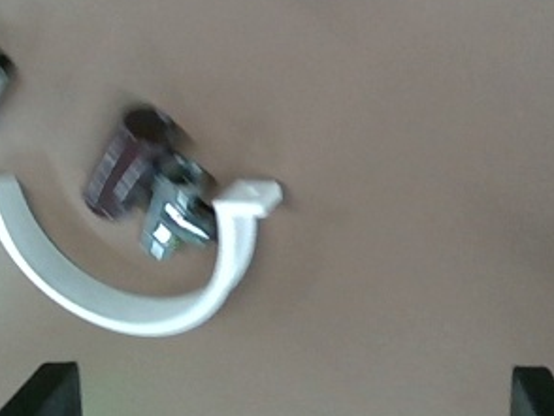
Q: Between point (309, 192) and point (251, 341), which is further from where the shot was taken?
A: point (251, 341)
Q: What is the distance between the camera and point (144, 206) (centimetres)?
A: around 40.8 cm
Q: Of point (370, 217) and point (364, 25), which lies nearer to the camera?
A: point (364, 25)
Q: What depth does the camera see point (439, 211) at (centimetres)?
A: around 35.4 cm
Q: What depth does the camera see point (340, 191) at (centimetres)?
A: around 36.9 cm
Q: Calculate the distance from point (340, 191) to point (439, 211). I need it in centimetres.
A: around 5.1 cm
